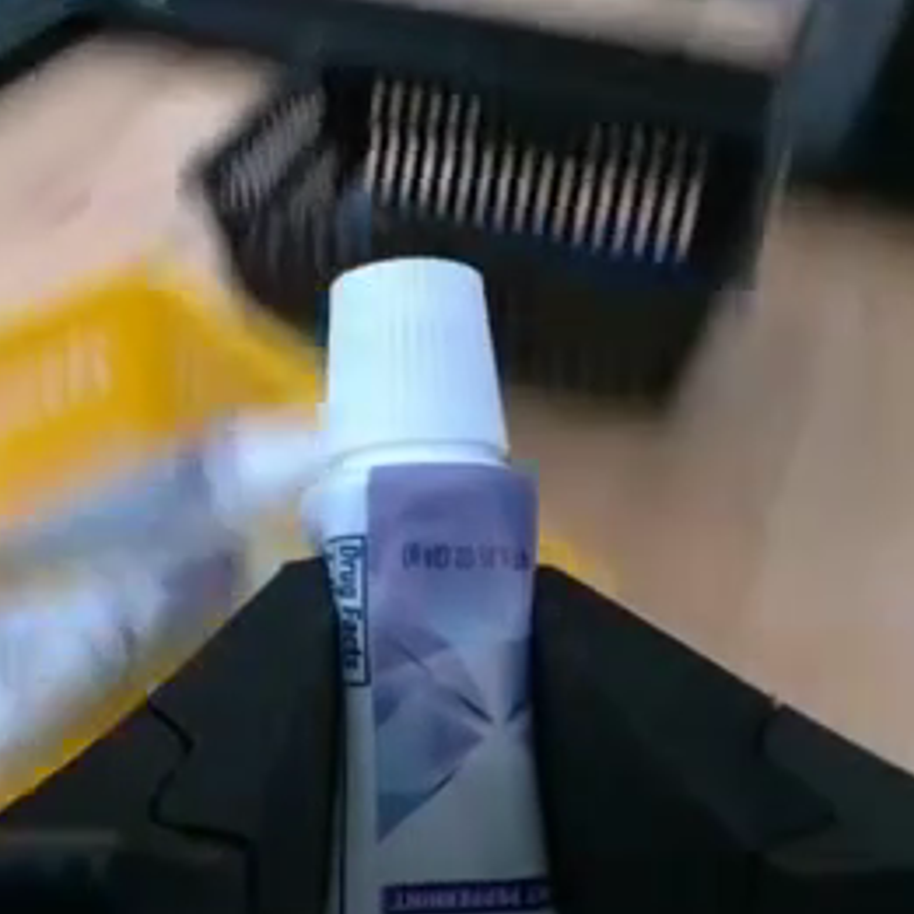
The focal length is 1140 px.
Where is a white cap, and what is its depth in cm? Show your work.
Position in the image: (414, 362)
Edges: (327, 360), (492, 353)
Size in the image = √((492 - 327)² + (360 - 353)²) = 165 px
Actual size ≈ 1.6 cm
Distance from the camera = focal length · actual size / size in the image = 1140 · 1.6 / 165 = 11.1 cm
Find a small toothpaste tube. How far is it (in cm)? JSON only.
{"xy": [418, 677], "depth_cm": 8.8}
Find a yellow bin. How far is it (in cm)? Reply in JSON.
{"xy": [19, 520], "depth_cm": 23.3}
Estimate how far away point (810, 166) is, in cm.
40.7
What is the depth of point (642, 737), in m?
0.072
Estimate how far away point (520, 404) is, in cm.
32.1
